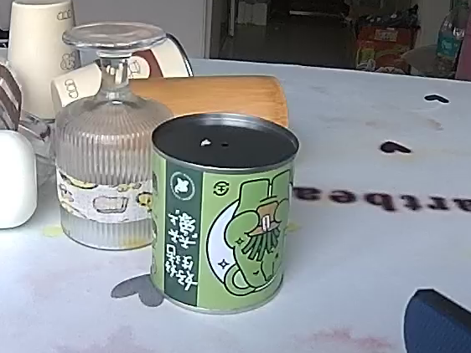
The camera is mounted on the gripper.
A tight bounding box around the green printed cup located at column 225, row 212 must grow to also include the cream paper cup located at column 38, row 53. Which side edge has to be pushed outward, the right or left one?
left
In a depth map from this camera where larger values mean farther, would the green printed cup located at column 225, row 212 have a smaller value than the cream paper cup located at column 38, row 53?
yes
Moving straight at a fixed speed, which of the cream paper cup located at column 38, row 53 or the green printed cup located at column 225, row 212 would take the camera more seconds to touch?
the cream paper cup
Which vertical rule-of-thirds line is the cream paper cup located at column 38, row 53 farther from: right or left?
right
